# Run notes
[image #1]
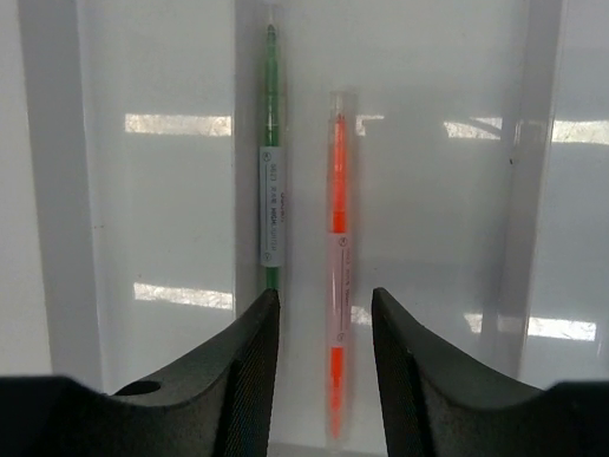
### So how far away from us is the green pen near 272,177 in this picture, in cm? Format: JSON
{"value_cm": 18.5}

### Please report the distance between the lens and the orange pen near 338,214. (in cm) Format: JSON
{"value_cm": 18.5}

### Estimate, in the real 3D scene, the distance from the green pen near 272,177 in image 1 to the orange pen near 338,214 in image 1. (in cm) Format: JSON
{"value_cm": 3.0}

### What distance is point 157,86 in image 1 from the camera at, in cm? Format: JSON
{"value_cm": 19.1}

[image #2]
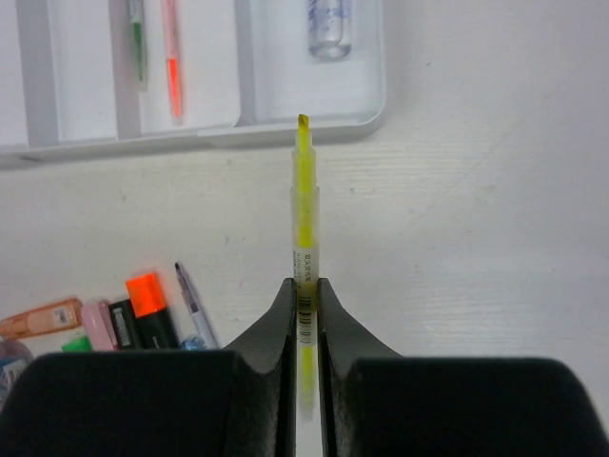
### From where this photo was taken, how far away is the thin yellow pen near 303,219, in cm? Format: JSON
{"value_cm": 13.3}

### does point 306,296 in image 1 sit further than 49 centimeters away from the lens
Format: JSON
{"value": false}

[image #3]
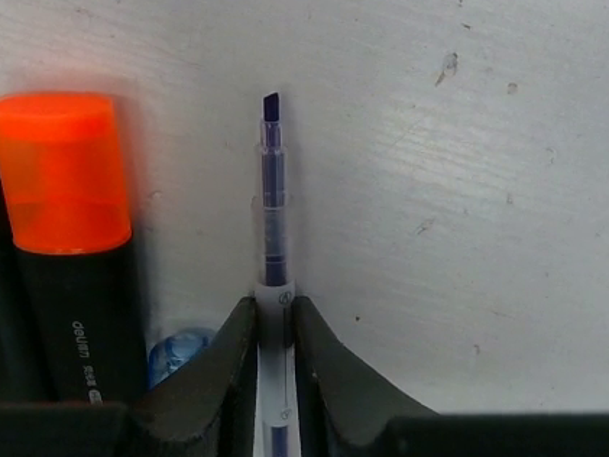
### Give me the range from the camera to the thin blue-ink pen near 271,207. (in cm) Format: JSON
{"value_cm": 13.4}

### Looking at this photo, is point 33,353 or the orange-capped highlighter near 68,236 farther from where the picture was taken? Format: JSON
{"value": "point 33,353"}

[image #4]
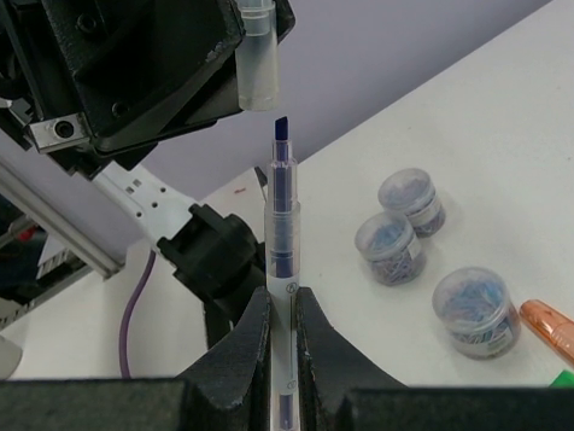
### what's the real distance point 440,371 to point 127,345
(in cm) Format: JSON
{"value_cm": 43.5}

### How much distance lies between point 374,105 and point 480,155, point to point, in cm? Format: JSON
{"value_cm": 25.8}

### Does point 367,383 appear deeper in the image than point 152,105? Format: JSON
{"value": false}

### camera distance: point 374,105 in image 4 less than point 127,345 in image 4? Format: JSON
{"value": false}

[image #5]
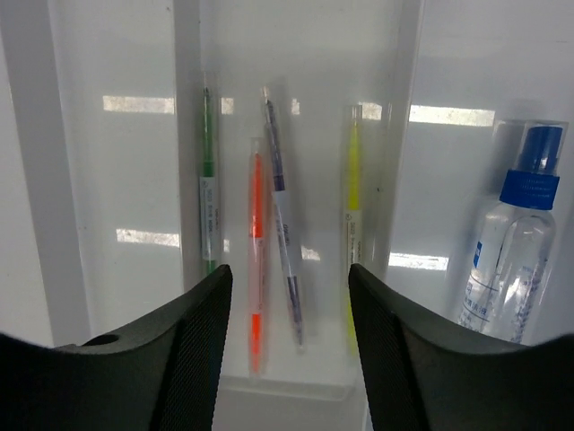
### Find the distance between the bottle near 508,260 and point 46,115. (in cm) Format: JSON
{"value_cm": 25.8}

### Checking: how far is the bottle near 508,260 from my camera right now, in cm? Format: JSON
{"value_cm": 17.8}

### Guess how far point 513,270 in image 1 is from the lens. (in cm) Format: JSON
{"value_cm": 17.5}

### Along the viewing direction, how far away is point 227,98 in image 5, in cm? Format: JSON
{"value_cm": 18.2}

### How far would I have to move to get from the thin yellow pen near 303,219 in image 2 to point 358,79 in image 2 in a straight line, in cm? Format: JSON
{"value_cm": 19.8}

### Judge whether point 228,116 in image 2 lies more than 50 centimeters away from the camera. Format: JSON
{"value": false}

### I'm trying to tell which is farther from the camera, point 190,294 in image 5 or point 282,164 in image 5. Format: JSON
{"value": "point 282,164 in image 5"}

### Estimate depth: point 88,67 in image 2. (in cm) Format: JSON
{"value_cm": 32.0}

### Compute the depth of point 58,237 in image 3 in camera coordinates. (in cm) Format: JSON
{"value_cm": 12.2}

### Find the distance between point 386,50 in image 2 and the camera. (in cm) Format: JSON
{"value_cm": 28.8}

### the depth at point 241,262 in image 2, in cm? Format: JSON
{"value_cm": 31.4}

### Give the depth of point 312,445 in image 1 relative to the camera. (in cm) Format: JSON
{"value_cm": 21.0}

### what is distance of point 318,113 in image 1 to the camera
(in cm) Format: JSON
{"value_cm": 18.0}

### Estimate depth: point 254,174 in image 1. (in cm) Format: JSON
{"value_cm": 19.1}

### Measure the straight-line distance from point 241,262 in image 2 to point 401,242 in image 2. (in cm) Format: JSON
{"value_cm": 13.2}

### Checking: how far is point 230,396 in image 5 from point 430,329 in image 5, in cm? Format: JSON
{"value_cm": 19.7}

